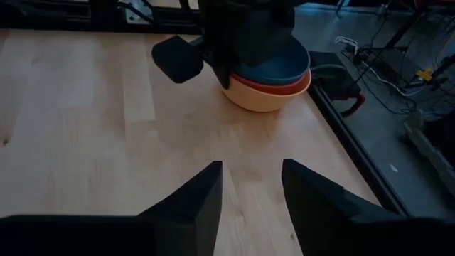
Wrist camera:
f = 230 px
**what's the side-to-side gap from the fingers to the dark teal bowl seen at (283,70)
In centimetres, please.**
Right: 8.4 centimetres.

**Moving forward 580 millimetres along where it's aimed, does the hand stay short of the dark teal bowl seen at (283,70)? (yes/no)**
No.

